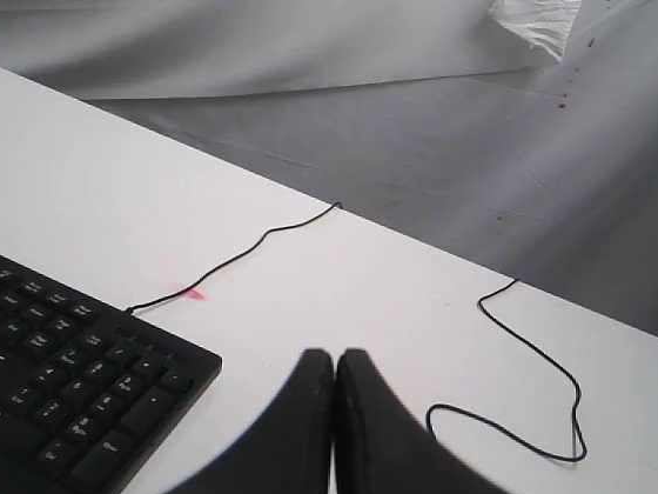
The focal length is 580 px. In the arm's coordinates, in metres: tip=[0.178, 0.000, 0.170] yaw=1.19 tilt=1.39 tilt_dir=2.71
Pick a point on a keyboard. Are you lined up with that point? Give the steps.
Keyboard: pixel (71, 388)
Going straight down, the gripper lands: below the image
Error right in the image ≈ -0.098 m
Error up in the image ≈ 0.156 m
Image right, in the arm's axes = (cos(yaw), sin(yaw)) = (cos(1.19), sin(1.19)) = (0.372, 0.928)
Image up, in the arm's axes = (-sin(yaw), cos(yaw)) = (-0.928, 0.372)
Move = error right × image right + error up × image up = -0.098 × (0.372, 0.928) + 0.156 × (-0.928, 0.372) = (-0.181, -0.033) m
Target = tip + move = (0.178, 0.000) + (-0.181, -0.033) = (-0.003, -0.033) m
Distance to move = √((-0.181)² + (-0.033)²) = 0.184 m
Lined up (within 0.02 m)? 0.184 ≥ 0.02, so no
